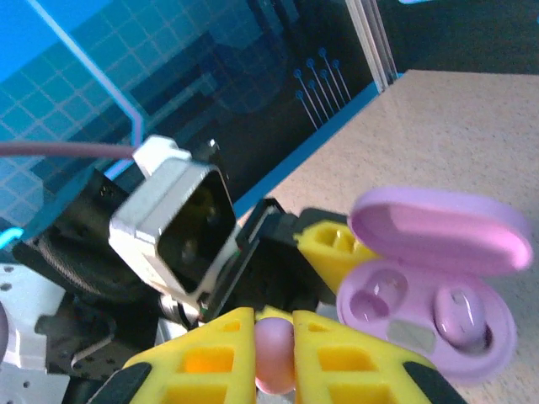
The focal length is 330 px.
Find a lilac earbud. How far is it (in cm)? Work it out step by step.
Pixel: (459, 309)
Endpoints: (458, 287), (461, 348)
Span in pixels = sqrt((461 - 458)**2 + (348 - 287)**2) = 61 px
Physical span ~ 2.0 cm
Depth = focal length * physical span / span in pixels = 330 * 2.0 / 61 = 10.8 cm
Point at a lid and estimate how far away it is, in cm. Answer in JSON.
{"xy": [444, 231], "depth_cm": 12.2}
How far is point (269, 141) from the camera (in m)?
0.720
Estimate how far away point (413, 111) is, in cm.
61.8
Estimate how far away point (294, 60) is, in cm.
67.7
